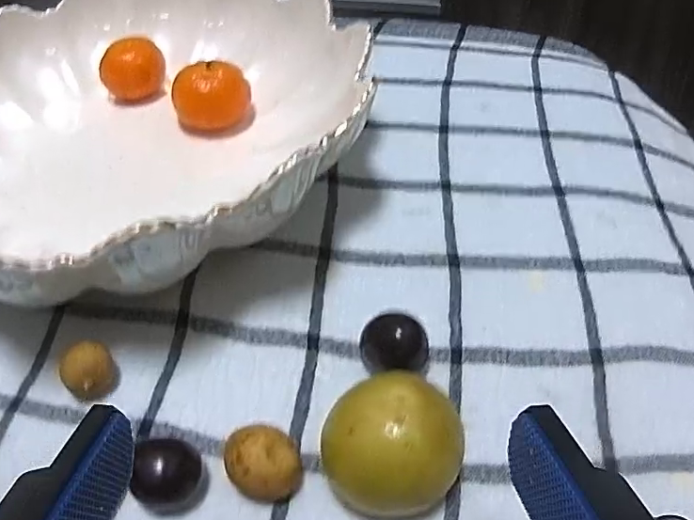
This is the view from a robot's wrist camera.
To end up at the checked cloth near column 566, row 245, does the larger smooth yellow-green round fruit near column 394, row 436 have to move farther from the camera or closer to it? farther
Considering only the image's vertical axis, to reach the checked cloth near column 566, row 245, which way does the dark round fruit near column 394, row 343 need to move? up
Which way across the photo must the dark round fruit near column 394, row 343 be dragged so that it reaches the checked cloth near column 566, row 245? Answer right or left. right
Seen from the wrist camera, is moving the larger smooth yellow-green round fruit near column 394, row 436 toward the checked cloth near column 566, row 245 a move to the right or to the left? right
